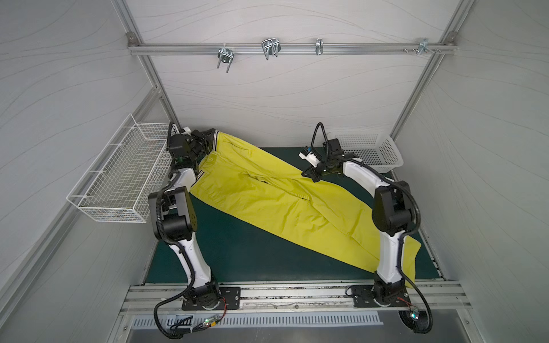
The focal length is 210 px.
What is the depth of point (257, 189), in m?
1.039
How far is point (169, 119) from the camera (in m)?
1.065
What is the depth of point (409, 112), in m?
1.045
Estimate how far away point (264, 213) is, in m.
0.967
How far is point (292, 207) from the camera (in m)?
0.978
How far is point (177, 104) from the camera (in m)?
1.086
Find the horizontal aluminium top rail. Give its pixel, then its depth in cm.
(406, 46), 79.6 cm
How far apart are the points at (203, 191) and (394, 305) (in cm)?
91.8
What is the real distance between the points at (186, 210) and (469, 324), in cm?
99.3
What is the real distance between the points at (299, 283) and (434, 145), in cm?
79.3
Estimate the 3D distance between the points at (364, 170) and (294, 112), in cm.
55.8
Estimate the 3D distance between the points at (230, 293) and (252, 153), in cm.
54.9
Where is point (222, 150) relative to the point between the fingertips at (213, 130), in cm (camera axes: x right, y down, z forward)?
3.2, 8.3, 2.8
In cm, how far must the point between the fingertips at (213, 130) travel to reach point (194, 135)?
10.9
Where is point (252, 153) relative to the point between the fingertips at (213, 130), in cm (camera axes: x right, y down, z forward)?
16.5, 9.7, 1.3
